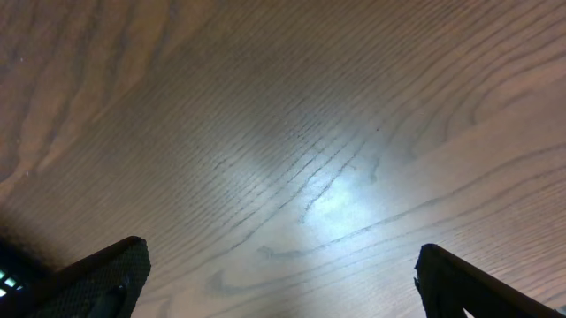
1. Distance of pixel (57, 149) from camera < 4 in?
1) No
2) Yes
1
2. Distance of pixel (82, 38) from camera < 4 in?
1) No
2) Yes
1
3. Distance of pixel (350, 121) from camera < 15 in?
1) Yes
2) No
1
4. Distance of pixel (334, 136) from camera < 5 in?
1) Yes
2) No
2
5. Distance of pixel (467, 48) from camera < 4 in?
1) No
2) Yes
1
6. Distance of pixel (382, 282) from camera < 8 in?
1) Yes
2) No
2
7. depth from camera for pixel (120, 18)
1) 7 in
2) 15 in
1
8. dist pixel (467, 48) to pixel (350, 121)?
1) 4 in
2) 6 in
1
